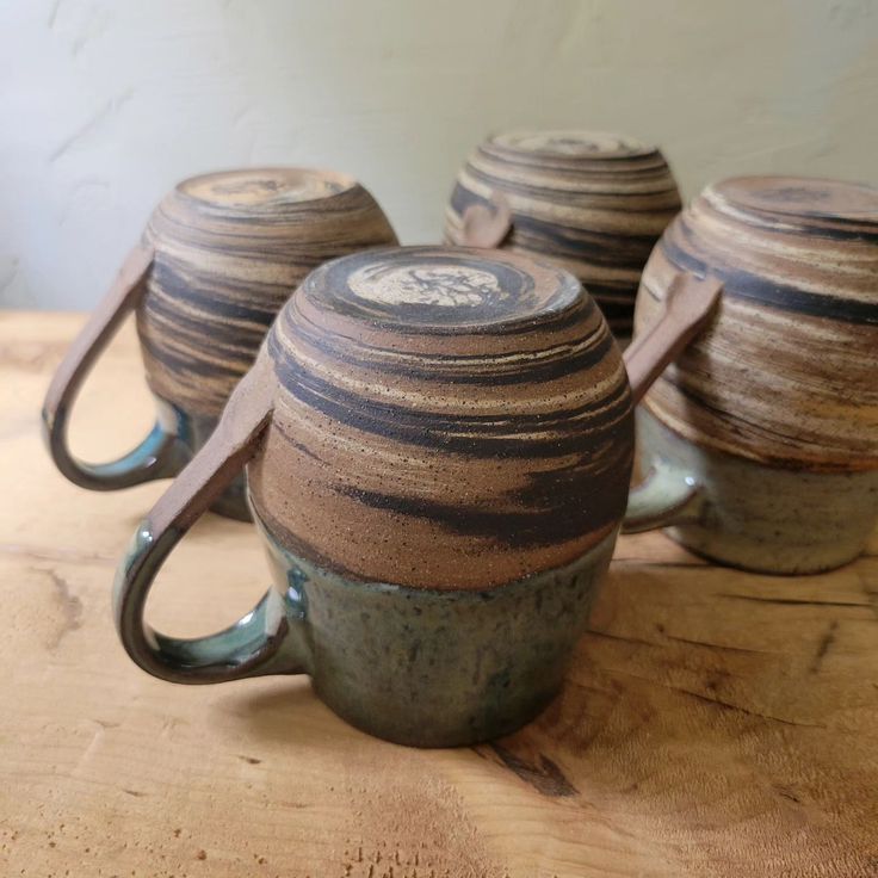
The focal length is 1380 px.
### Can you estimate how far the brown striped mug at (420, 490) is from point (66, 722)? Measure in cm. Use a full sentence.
Taking depth into account, point (66, 722) and the brown striped mug at (420, 490) are 12.3 centimetres apart.

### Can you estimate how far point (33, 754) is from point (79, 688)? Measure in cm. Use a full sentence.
Taking depth into account, point (79, 688) and point (33, 754) are 2.5 centimetres apart.

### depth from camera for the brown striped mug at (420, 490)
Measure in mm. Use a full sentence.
Looking through the camera, the brown striped mug at (420, 490) is about 304 millimetres away.

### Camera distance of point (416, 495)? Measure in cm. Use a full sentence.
The distance between the lens and point (416, 495) is 30.4 centimetres.

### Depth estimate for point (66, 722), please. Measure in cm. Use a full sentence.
From the viewpoint of this photo, point (66, 722) is 35.7 centimetres away.

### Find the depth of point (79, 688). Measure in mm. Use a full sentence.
Point (79, 688) lies at roughly 368 millimetres from the camera.

